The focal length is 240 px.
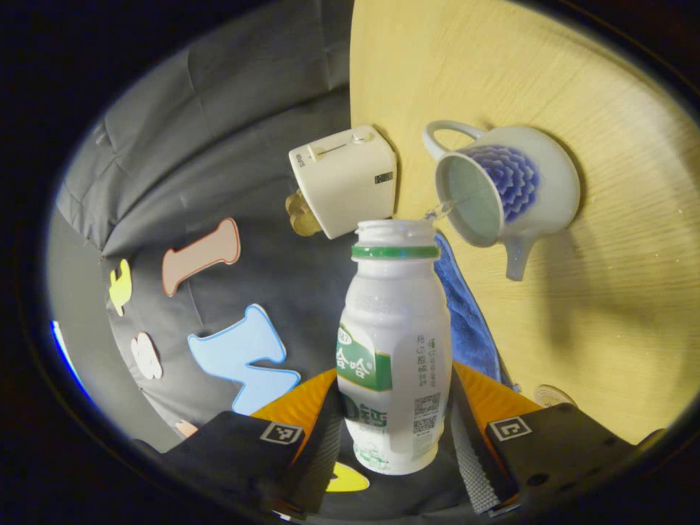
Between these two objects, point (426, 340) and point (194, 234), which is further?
point (194, 234)

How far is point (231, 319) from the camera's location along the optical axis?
500 millimetres

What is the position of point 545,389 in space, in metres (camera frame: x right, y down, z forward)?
(0.274, 0.215, 0.193)

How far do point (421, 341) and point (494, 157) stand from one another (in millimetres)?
125

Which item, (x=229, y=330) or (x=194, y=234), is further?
(x=194, y=234)

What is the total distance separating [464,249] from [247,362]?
0.537 meters

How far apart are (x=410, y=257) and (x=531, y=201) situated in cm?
9.0

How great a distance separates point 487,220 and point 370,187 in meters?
0.314

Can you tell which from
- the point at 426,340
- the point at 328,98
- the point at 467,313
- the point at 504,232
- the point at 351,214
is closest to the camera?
the point at 426,340

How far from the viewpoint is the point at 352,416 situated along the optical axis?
0.104m

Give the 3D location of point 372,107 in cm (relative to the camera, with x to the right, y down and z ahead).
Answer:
(3.0, -37.9, 39.0)

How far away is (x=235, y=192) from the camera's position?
59.6 centimetres

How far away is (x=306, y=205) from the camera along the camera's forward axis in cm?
45.9

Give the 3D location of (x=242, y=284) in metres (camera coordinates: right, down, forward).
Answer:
(-0.267, 0.058, 0.523)

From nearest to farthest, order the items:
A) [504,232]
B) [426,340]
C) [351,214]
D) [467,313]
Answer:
[426,340] → [504,232] → [467,313] → [351,214]

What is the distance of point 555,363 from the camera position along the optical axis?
17.1cm

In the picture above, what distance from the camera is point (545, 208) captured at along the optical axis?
0.335ft

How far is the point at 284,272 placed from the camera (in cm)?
52.2

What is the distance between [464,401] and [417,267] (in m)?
0.078

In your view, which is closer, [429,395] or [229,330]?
[429,395]

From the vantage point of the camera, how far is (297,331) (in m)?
0.484

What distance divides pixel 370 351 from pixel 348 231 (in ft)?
1.467

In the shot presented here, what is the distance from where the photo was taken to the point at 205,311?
514 millimetres
